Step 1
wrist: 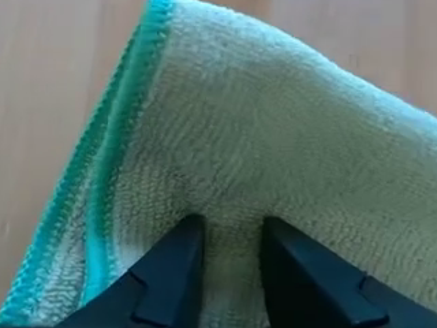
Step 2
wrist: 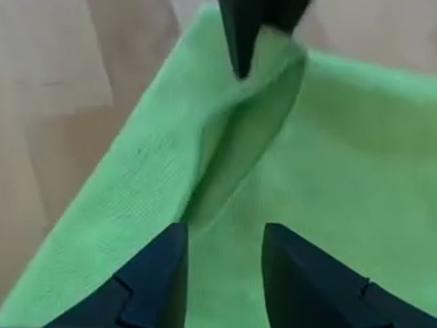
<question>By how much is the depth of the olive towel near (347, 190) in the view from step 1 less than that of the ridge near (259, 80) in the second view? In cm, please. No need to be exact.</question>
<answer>7 cm</answer>
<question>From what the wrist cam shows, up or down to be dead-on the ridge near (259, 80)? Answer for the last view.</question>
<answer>up</answer>
